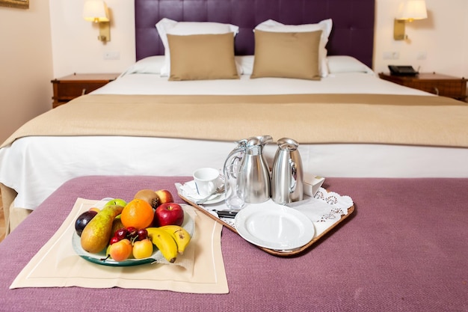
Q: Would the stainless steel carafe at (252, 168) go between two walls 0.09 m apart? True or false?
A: false
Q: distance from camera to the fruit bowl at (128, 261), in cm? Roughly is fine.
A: approximately 138 cm
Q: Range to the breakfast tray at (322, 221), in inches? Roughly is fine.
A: approximately 63 in
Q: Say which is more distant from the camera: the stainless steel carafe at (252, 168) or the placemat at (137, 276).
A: the stainless steel carafe
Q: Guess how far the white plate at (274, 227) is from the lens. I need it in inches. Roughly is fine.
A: approximately 62 in
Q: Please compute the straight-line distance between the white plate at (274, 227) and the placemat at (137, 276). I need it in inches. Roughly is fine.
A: approximately 15 in
